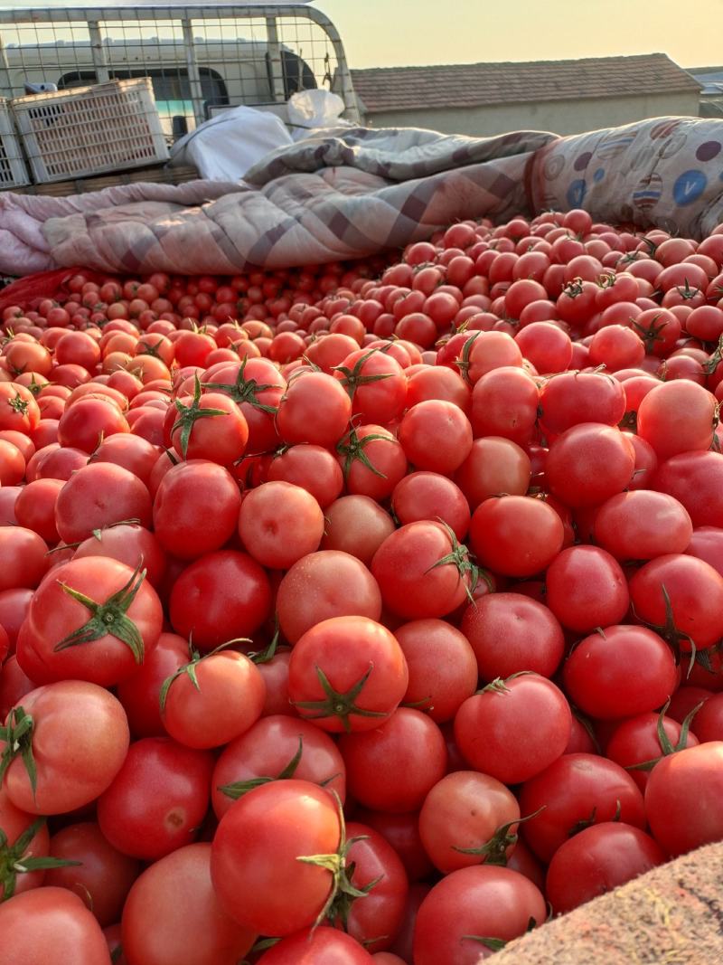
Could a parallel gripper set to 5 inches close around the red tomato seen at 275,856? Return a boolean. true
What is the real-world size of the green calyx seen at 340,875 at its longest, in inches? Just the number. 2.7
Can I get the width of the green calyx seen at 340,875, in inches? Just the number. 1.6
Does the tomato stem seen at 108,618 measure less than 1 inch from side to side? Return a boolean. false
